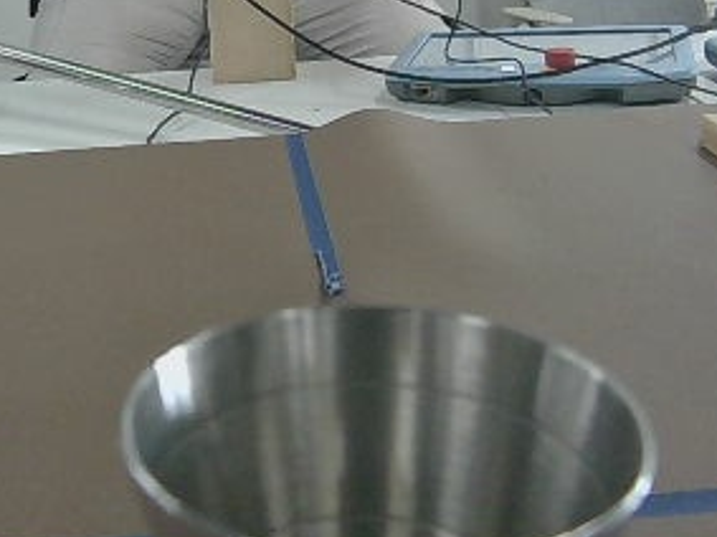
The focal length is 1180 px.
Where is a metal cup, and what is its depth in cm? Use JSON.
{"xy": [388, 497], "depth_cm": 27.0}
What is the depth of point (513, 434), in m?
0.264
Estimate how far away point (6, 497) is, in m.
0.344
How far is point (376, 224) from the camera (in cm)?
54.5
